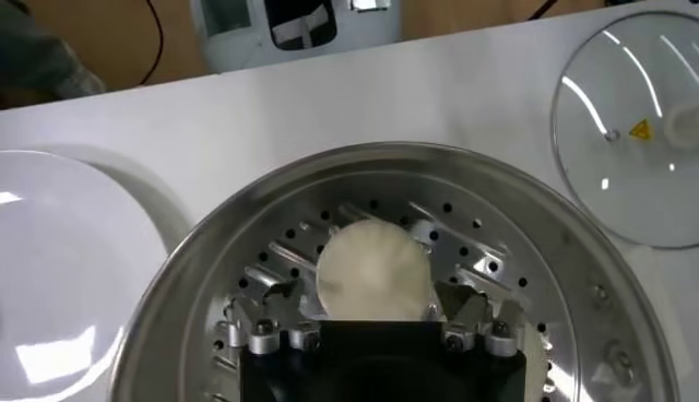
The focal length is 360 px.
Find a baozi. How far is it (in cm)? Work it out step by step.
Pixel: (374, 271)
Endpoints: (316, 269), (429, 269)
Apparent size = 429 - 316 = 113 px
Physical size ~ 7.7 cm
Distance from the camera = focal length * physical size / apparent size = 360 * 7.7 / 113 = 24.5 cm
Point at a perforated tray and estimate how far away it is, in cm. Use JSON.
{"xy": [481, 246], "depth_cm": 26.0}
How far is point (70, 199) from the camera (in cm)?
37.5
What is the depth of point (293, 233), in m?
0.255
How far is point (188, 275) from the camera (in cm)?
21.7
